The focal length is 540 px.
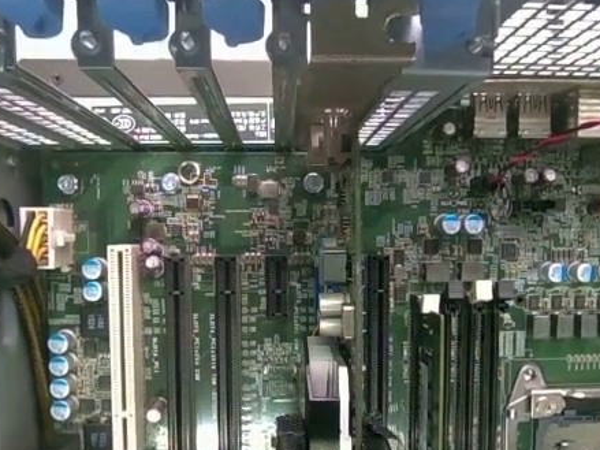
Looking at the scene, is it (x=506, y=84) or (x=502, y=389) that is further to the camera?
(x=502, y=389)

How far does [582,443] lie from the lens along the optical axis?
22.5cm

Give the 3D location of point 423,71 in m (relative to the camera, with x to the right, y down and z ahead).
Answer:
(0.026, -0.033, 0.118)

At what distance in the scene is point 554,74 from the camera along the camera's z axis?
0.615 ft

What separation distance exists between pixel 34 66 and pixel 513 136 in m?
0.170

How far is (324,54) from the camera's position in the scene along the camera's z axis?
113 mm

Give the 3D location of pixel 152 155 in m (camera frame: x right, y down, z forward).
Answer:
(-0.060, -0.028, 0.223)

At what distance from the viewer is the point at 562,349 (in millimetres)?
226

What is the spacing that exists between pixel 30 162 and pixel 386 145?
14.2 centimetres

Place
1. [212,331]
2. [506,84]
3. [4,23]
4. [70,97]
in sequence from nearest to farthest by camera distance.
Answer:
[4,23] → [70,97] → [506,84] → [212,331]

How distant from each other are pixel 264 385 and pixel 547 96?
0.528 feet

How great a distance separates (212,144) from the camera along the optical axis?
21.8 cm

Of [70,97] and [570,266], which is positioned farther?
[570,266]

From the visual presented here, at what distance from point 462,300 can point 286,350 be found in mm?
76

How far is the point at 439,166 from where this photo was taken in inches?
8.90

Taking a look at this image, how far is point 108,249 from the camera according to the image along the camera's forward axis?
0.684 ft

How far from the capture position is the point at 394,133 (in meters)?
0.191
